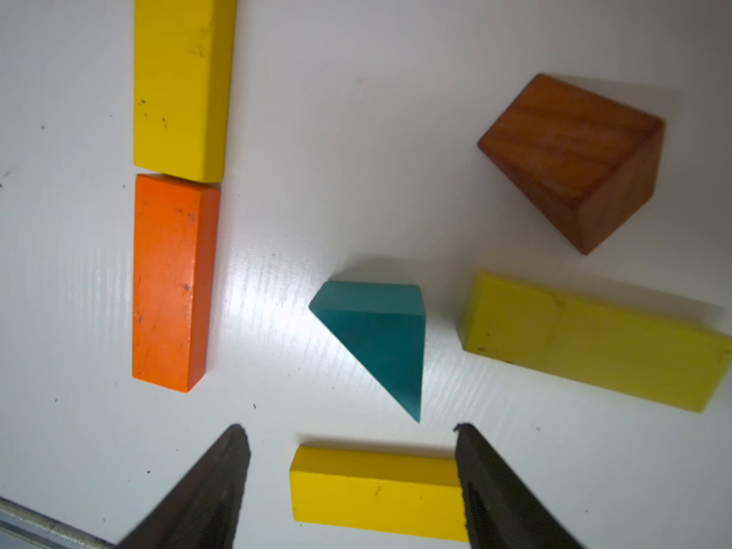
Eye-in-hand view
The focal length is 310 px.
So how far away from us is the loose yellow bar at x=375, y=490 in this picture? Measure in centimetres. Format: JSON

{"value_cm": 15.1}

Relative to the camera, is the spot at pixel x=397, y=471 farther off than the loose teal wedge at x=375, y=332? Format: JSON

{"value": true}

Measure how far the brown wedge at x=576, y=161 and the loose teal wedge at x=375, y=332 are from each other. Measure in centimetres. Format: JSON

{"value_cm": 8.2}

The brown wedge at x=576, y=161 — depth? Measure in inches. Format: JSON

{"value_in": 4.0}

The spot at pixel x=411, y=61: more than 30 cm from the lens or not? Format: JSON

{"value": false}

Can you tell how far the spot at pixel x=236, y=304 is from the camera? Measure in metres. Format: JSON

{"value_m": 0.143}

